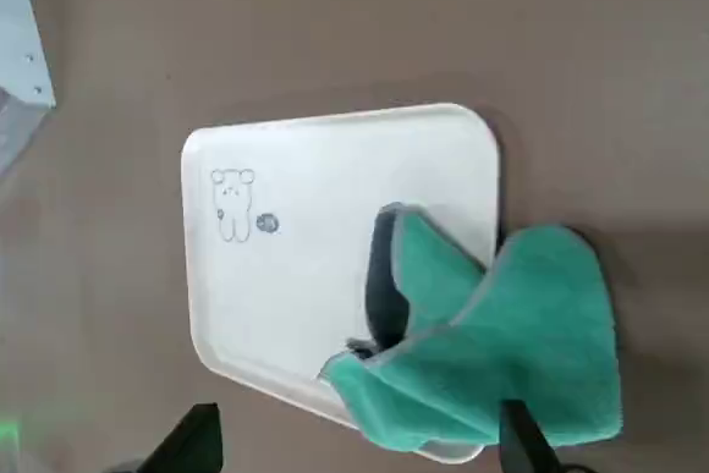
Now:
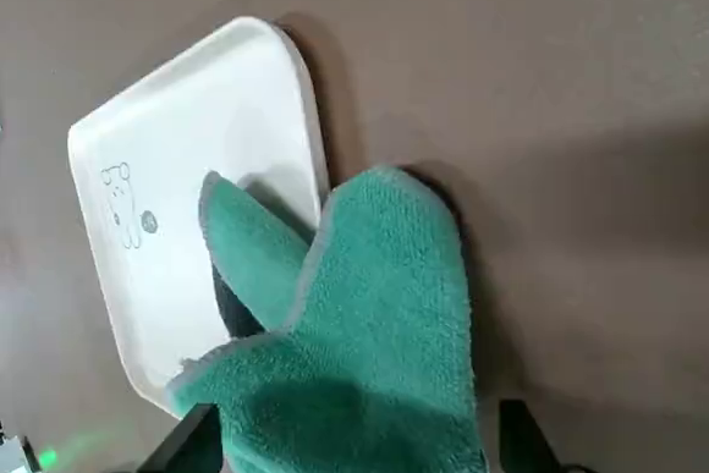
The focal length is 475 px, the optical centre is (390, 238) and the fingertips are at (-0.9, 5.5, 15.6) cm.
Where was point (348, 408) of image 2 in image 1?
[515, 377]
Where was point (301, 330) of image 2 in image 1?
[473, 324]
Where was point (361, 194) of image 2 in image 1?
[544, 241]
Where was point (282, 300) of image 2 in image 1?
[455, 302]
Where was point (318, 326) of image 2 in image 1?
[488, 323]
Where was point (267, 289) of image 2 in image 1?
[442, 294]
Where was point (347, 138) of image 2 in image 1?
[518, 198]
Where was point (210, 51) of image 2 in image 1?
[398, 115]
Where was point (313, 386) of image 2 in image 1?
[486, 361]
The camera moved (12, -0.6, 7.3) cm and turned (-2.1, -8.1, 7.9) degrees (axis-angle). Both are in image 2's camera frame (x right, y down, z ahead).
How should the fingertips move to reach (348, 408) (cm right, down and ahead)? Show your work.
Same point in image 1: (515, 377)
Lens distortion: small
Corrected for the turn = (515, 377) rotated by (2.1, 8.1, -7.9) degrees = (606, 341)
Shift in x = 606 - 348 = 258 px
Pixels from centre = 606 - 390 = 216 px
Depth = (focal length × move right - pixels from centre × move ahead) / shift = (475 × 12 - 216 × 7.3) / 258 = (5700 - 1576.8) / 258 = 4123.2 / 258 = 16.0 cm
Right of the camera = (x - centre x) × depth / focal length = (348 - 390) × 16.0 / 475 = -1.4 cm
Down from the camera = (y - centre y) × depth / focal length = (408 - 238) × 16.0 / 475 = 5.7 cm
Offset = (right, down, depth) - fingertips = (-1.4, 5.7, 16.0) - (-0.9, 5.5, 15.6) = (-0.5, 0.2, 0.4) cm
Would the fingertips close on that exact spot? yes
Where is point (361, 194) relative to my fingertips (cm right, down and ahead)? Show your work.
Same point in image 1: (544, 241)
Lens distortion: small
Corrected for the turn = (544, 241) rotated by (2.1, 8.1, -7.9) degrees = (620, 196)
Shift in x = 620 - 361 = 259 px
Pixels from centre = 620 - 390 = 230 px
Depth = (focal length × move right - pixels from centre × move ahead) / shift = (475 × 12 - 230 × 7.3) / 259 = (5700 - 1679) / 259 = 4021 / 259 = 15.5 cm
Right of the camera = (x - centre x) × depth / focal length = (361 - 390) × 15.5 / 475 = -0.9 cm
Down from the camera = (y - centre y) × depth / focal length = (194 - 238) × 15.5 / 475 = -1.4 cm
Offset = (right, down, depth) - fingertips = (-0.9, -1.4, 15.5) - (-0.9, 5.5, 15.6) = (0.0, -6.9, -0.1) cm
Would the fingertips close on that exact spot? no
